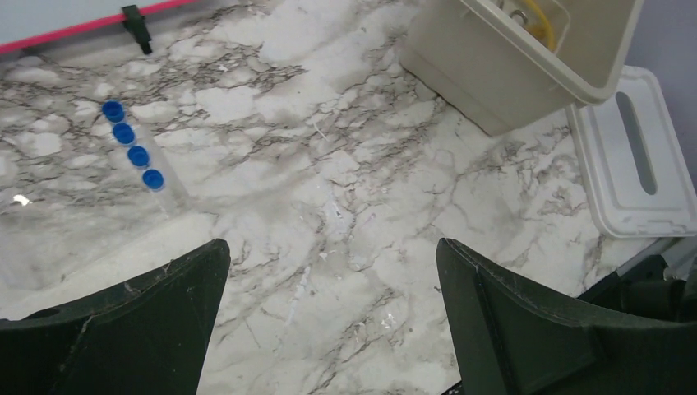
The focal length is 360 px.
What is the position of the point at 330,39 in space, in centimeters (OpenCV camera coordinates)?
(-2.6, -19.6, 42.8)

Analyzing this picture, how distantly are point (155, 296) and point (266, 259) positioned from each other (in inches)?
9.89

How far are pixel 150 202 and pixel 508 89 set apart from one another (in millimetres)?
376

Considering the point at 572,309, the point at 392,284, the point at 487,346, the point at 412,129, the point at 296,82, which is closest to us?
the point at 572,309

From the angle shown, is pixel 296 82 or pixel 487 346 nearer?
pixel 487 346

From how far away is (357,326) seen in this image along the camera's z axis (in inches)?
13.72

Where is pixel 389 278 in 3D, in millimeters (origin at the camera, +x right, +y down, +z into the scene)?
(39, 80, 372)

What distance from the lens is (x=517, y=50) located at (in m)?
0.333

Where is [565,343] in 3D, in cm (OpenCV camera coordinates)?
(3.9, 2.6, 6.4)

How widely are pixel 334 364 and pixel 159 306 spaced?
0.272 meters

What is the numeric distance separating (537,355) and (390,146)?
1.164 ft

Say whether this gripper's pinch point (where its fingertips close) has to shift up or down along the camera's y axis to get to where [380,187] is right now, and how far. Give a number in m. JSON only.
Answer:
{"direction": "up", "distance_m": 0.035}

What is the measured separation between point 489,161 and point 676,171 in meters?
0.352

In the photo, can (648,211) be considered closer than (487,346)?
No

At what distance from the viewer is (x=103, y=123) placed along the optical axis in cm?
32.2

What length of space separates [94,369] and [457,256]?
10.3cm

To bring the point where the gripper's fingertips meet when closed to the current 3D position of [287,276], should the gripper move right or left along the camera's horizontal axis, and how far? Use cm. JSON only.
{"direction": "left", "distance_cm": 5.4}

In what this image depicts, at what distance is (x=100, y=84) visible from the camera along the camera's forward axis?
330mm

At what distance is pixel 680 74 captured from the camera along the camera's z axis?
0.575m

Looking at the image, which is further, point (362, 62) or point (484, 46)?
point (362, 62)

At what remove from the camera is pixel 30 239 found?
0.926 feet

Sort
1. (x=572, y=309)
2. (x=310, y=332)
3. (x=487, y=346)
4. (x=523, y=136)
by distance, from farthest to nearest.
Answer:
1. (x=523, y=136)
2. (x=310, y=332)
3. (x=487, y=346)
4. (x=572, y=309)

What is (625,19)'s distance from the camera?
38.8 centimetres

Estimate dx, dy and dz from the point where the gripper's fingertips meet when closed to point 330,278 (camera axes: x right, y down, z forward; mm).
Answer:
(-14, 57, 203)

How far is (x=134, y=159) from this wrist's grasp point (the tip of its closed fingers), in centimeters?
18.2

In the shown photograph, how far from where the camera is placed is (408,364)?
1.164 ft

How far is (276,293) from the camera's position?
332 millimetres
